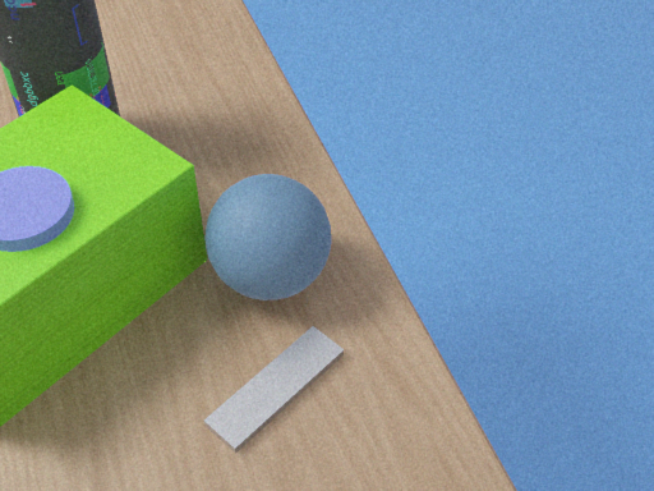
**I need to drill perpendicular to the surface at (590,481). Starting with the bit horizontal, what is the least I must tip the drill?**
roughly 90°

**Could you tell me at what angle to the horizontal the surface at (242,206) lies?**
roughly 23°

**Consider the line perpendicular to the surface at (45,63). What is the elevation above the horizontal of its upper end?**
roughly 0°

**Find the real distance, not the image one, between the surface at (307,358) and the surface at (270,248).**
roughly 5.5 cm

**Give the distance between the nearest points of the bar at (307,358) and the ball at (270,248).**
roughly 1.7 cm

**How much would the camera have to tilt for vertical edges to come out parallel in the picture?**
roughly 49°

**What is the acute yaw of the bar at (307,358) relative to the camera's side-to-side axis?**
roughly 47°

